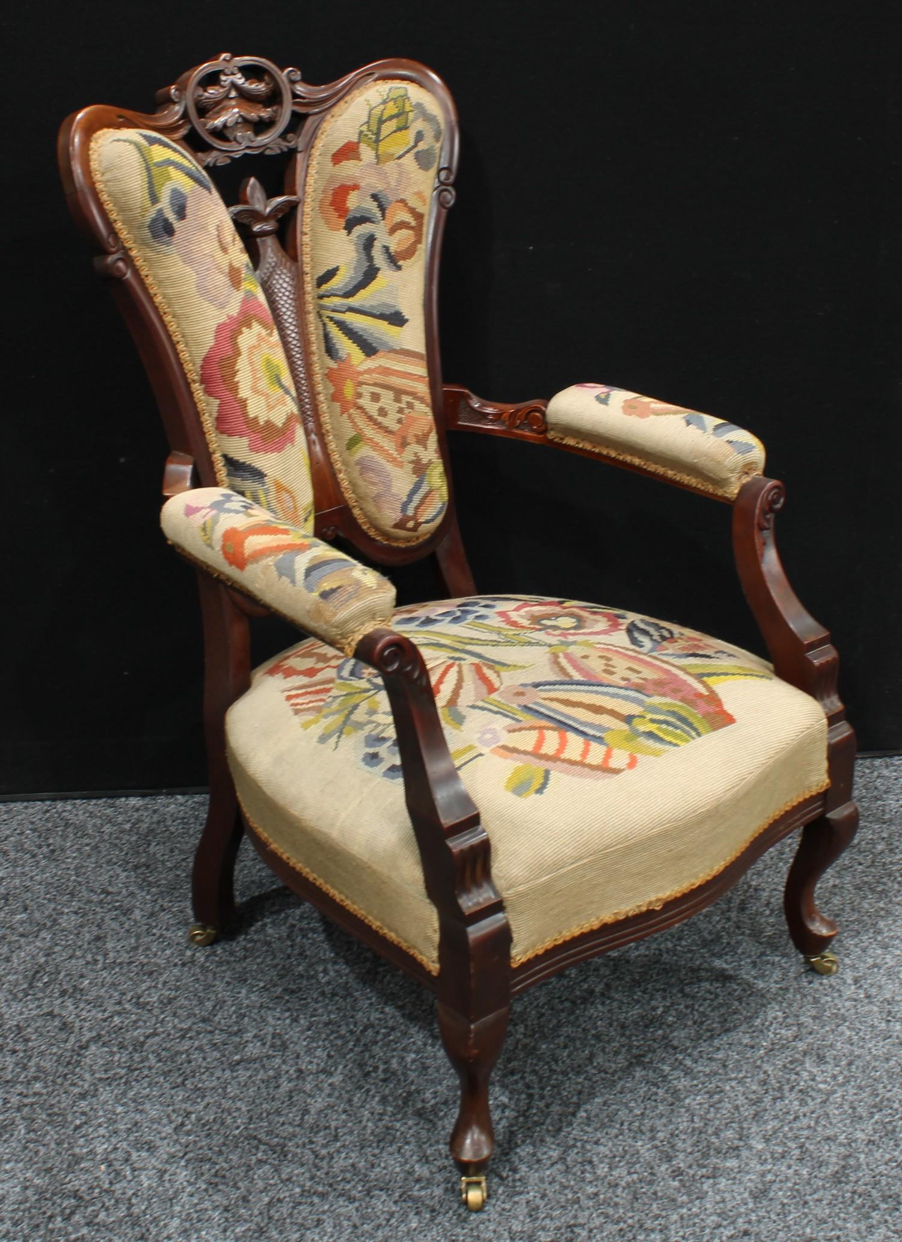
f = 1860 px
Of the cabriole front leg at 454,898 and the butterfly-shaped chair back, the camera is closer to the cabriole front leg.
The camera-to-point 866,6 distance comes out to 235cm.
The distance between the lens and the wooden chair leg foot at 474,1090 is 187cm.
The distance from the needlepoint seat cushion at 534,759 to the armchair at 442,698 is 15cm.
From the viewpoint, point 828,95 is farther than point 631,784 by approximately 56cm.
